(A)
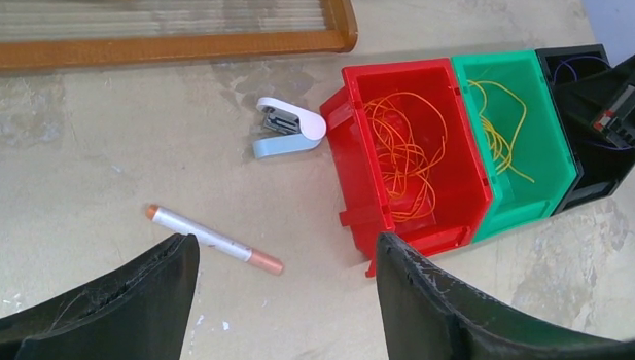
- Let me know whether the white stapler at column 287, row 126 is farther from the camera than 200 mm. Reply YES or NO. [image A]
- YES.
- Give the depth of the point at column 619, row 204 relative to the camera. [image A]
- 605 mm.
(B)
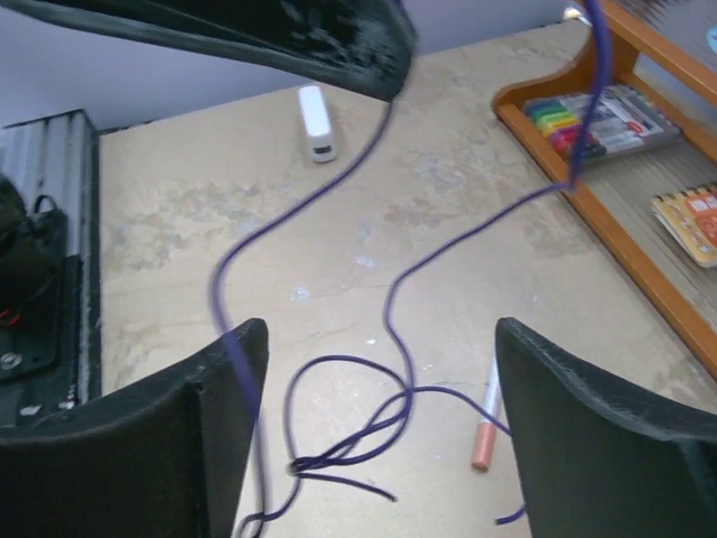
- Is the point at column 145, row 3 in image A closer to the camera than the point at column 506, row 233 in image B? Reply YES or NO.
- YES.
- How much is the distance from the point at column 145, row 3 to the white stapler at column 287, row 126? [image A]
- 169 mm.
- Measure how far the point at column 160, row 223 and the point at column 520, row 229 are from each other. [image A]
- 401 mm.
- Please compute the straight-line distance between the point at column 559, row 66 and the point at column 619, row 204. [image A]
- 237 mm.
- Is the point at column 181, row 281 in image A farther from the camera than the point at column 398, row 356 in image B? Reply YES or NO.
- NO.
